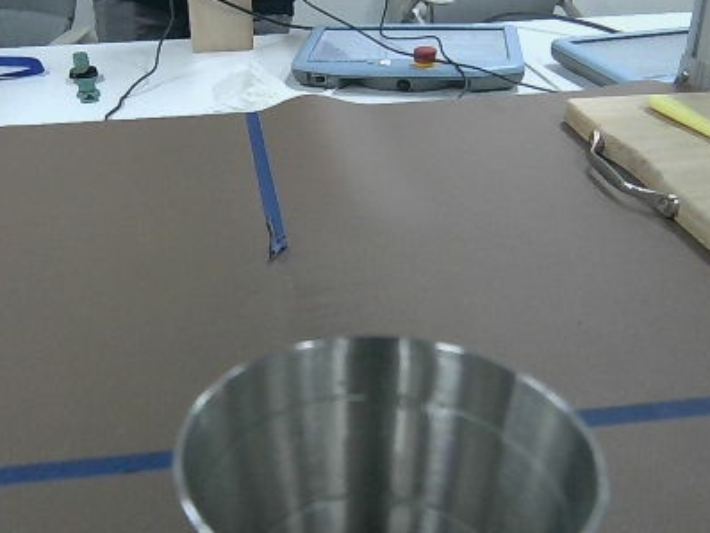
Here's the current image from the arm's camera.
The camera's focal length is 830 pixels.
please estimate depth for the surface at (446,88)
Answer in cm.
It's about 104.0 centimetres away.
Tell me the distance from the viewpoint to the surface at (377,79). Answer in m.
I'd estimate 1.038 metres.
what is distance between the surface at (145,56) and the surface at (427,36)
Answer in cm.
They're about 42.6 centimetres apart.
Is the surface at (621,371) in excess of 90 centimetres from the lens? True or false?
false
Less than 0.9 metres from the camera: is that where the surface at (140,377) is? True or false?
true
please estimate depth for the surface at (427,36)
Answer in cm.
110.1 centimetres.
